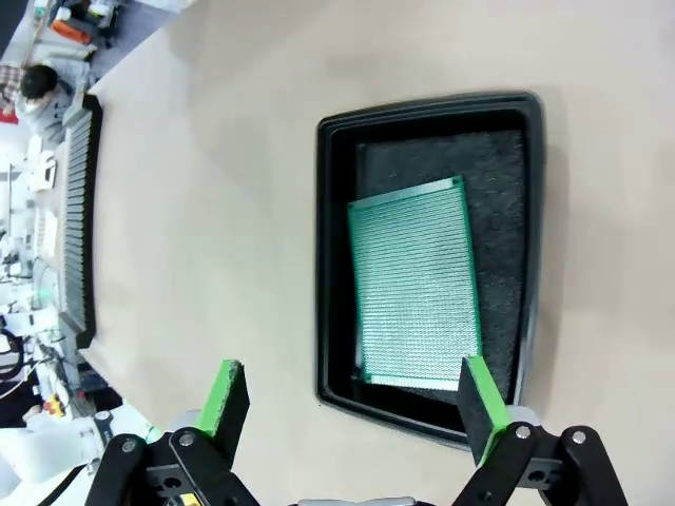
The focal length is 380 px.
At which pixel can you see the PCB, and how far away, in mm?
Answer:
[413, 283], 220 mm
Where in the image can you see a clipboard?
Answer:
not in this picture
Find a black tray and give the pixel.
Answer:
[334, 265]
